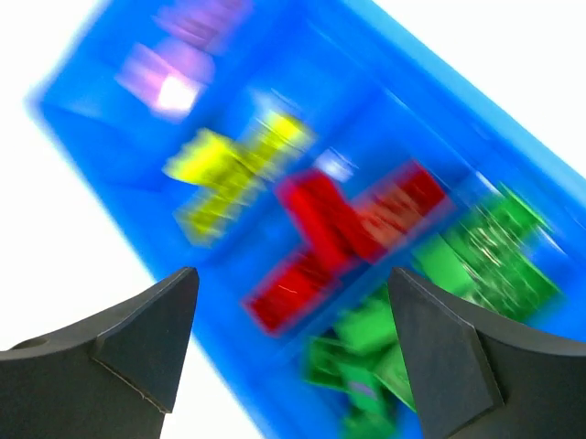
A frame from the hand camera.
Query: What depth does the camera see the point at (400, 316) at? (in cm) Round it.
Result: 14 centimeters or so.
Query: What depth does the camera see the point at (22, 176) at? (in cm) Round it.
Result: 38 centimeters or so.
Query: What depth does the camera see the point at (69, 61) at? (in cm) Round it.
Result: 26 centimeters or so.
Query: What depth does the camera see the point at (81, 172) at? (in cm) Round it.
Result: 23 centimeters or so.
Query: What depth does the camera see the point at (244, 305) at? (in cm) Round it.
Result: 26 centimeters or so.
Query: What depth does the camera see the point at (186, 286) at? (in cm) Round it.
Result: 13 centimeters or so.
